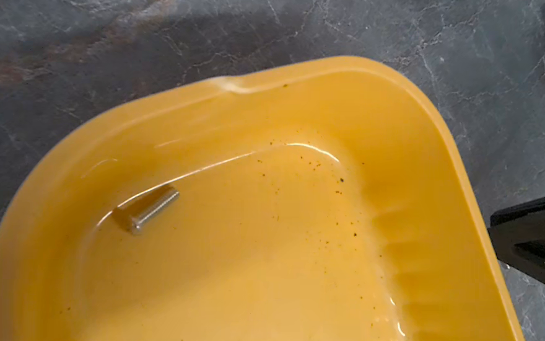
* **the point at (189,125) camera depth (millimeters):** 147
* **the point at (230,299) camera depth (millimeters):** 188
* **the point at (124,220) camera depth (millimeters):** 177
* **the point at (371,131) camera depth (millimeters):** 192
* **the point at (184,185) camera depth (millimeters):** 189
* **the point at (348,325) camera depth (millimeters):** 207
* **the point at (121,193) distance from lens (millimeters):** 176
* **Euclidean distance the point at (184,185) to the point at (230,299) (millimeters):** 51
